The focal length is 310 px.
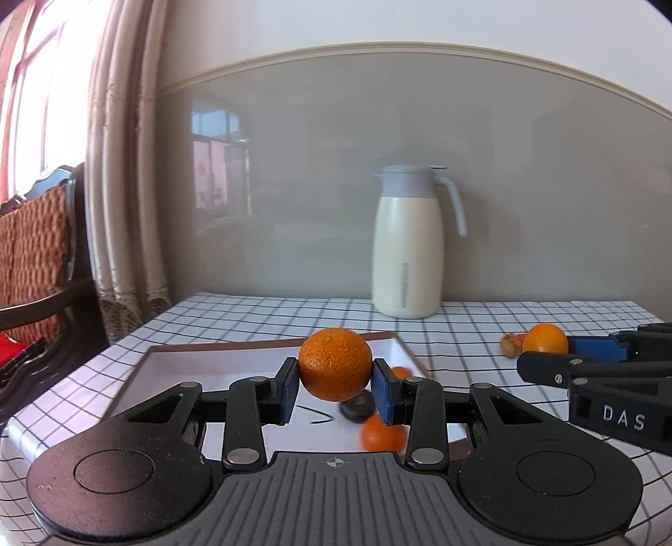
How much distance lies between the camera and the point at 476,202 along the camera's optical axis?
59.5cm

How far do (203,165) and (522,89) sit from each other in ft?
2.515

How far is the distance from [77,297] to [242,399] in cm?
84.3

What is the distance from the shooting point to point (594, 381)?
0.306ft

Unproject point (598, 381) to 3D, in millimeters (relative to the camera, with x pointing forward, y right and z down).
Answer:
(91, 108, 37)

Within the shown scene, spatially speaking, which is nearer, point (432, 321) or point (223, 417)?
point (223, 417)

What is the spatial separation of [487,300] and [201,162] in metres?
0.744

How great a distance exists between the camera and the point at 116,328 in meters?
0.656

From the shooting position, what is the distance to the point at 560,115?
19.40 inches

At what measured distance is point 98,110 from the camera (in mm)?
506

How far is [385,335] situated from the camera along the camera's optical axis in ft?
1.358

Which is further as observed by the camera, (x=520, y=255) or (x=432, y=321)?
(x=520, y=255)

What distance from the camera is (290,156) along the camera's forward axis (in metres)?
0.634

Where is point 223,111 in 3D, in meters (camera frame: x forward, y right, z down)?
(0.624, -0.268, -0.425)

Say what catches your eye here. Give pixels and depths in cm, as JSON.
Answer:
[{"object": "dimpled orange mandarin", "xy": [335, 363], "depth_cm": 14.0}, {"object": "shallow white brown-rimmed tray", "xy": [219, 363], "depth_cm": 38.4}]

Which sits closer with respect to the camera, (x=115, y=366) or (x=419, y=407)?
(x=419, y=407)

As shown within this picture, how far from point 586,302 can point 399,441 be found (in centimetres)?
64.9

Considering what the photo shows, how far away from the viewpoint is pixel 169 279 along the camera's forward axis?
0.769 m
